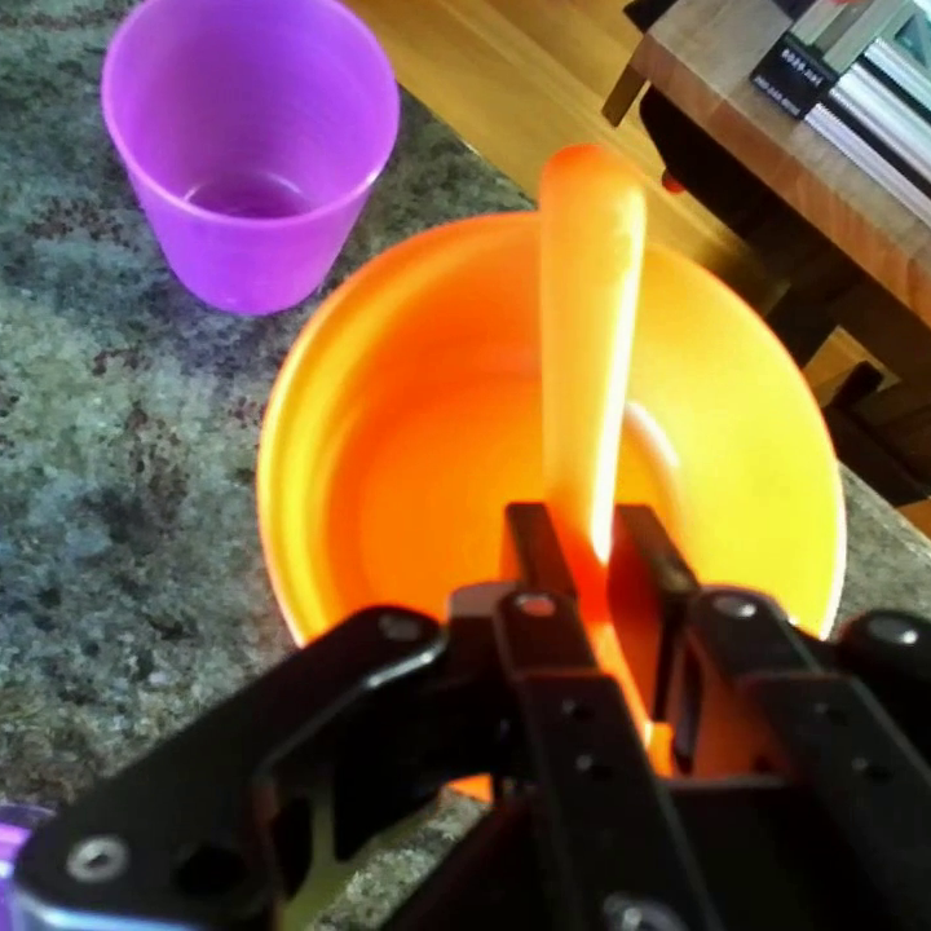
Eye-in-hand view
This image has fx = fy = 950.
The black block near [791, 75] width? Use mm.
38 mm.
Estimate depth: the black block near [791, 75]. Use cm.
50.2 cm.
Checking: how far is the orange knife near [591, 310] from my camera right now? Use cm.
16.5 cm.
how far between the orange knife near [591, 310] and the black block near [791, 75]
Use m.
0.420 m.
